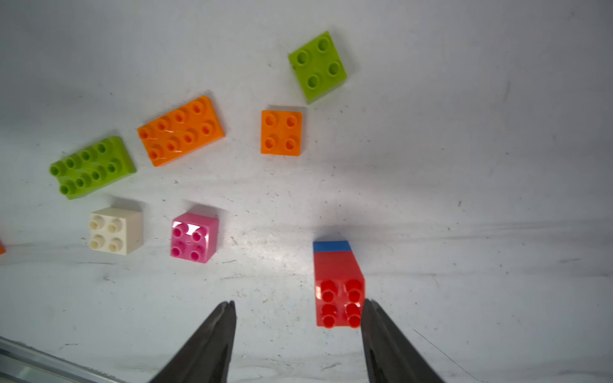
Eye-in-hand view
Gripper's trailing side when heading for the pink brick @ (x=194, y=229), camera view: left or right? Answer: right
Suppose a camera move to centre the lime green brick @ (x=101, y=164) is too small. Which side of centre will the lime green brick @ (x=101, y=164) still be on, left or right? Answer: left
From the viewpoint of someone standing in front of the camera but facing away from the lens, on which side, right or left, does the lime green brick @ (x=101, y=164) sit relative to the pink brick @ (x=194, y=229)? Answer: left
